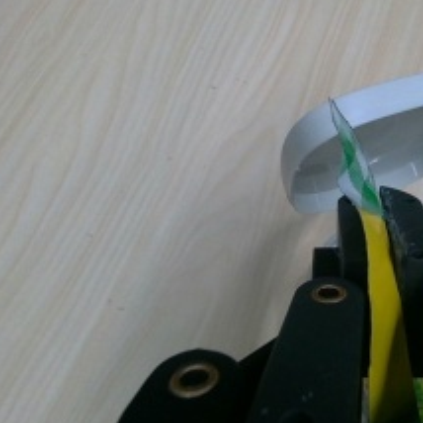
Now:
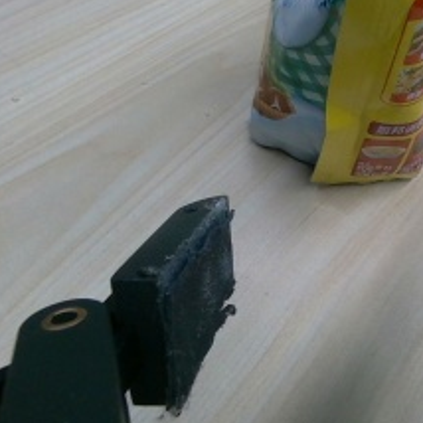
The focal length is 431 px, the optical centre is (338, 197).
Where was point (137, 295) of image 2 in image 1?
on the gripper
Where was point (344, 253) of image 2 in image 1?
out of view
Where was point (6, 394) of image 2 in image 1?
on the gripper
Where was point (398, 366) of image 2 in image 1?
out of view
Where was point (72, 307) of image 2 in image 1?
on the gripper
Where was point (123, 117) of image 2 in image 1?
out of view
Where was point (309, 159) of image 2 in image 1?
out of view
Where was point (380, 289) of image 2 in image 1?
out of view
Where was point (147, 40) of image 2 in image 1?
out of view
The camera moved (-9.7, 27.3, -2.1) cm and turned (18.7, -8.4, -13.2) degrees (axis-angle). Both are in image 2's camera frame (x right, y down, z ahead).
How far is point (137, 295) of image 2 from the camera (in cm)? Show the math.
In image 1: it moves with the camera, so can't triangulate
Estimated depth ≈ 6.5 cm
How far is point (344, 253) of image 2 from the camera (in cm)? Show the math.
In image 1: out of view, so can't triangulate
Estimated depth ≈ 16.1 cm
